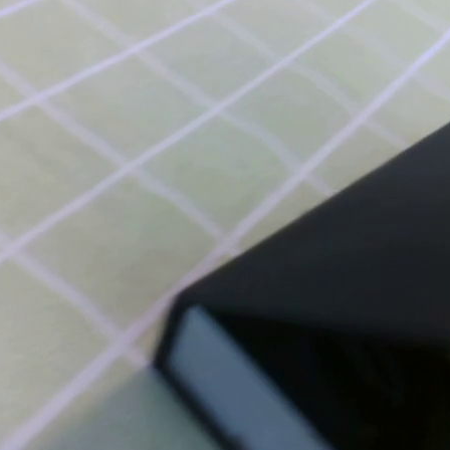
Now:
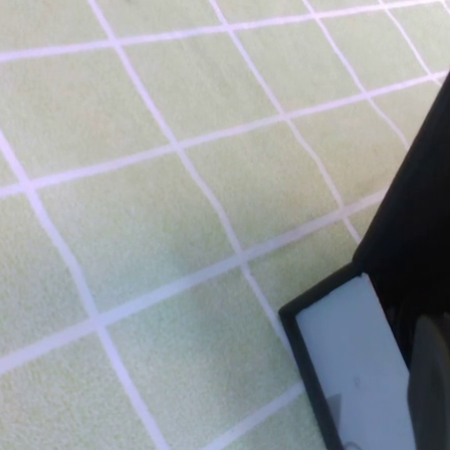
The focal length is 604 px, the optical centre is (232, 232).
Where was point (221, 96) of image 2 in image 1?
[49, 174]
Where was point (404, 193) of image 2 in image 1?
moved
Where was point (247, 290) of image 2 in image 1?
[131, 379]
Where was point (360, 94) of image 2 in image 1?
[209, 110]
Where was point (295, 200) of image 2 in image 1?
[163, 253]
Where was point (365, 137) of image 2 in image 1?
[226, 153]
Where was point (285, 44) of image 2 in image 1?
[111, 89]
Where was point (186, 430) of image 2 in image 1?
out of view
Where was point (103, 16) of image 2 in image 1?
out of view
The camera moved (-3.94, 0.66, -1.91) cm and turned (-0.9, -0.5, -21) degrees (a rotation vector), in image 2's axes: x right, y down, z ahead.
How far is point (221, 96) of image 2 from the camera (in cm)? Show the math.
Same point in image 1: (49, 174)
Lens distortion: small
Without the rotation = (49, 174) rotated by (0.9, 0.5, 21) degrees = (89, 104)
Disparity in x = 89 - 221 = -132 px
Pixels from centre = 89 - 232 = -143 px
Depth = (focal length × move right - pixels from centre × move ahead) / disparity = (604 × (-3.94) - (-143) × (-1.91)) / (-132) = (-2379.76 - 273.13) / (-132) = -2652.89 / (-132) = 20.1 cm
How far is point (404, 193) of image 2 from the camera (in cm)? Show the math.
Same point in image 1: it moved, so can't triangulate
Estimated depth ≈ 13.1 cm
